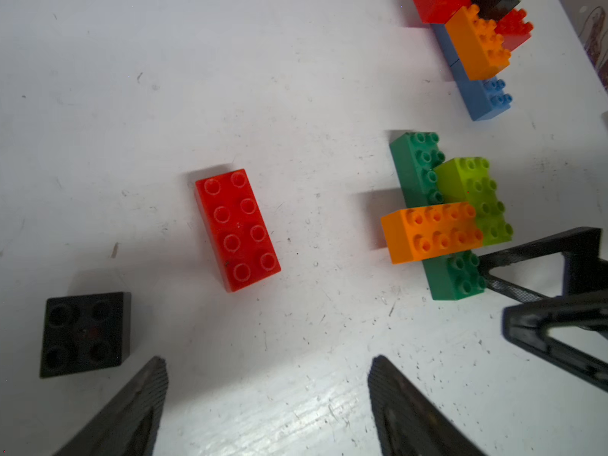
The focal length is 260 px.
Query: A robot ignoring depth compares the image sizes of the square black brick at (87, 323) and the lime brick at (464, 181). Would it overestimate or underestimate the true size of the square black brick at (87, 323) relative to the lime brick at (464, 181)?
Result: Overestimate
Query: If a hook dragged the square black brick at (87, 323) horizontally until it reached the nearer side edge of the picture, would it move left or right?
Result: Left
Query: Seen from in front of a backlit sign showing this photo, does the red lego brick at (244, 250) appear to the left or right of the orange brick at (429, 231)?
Result: Left
Query: Wiping the photo from its right edge toward its left edge, which gets reached sooner, the square black brick at (87, 323) or the orange brick at (429, 231)?
Result: The orange brick
Query: With y measured downward from the top of the image, whose center has the higher y number, the square black brick at (87, 323) or the red lego brick at (244, 250)?
Result: The square black brick
Query: If a cloth is pulled across the picture starting from the left edge, which gets covered first: the red lego brick at (244, 250) or the lime brick at (464, 181)?
Result: The red lego brick
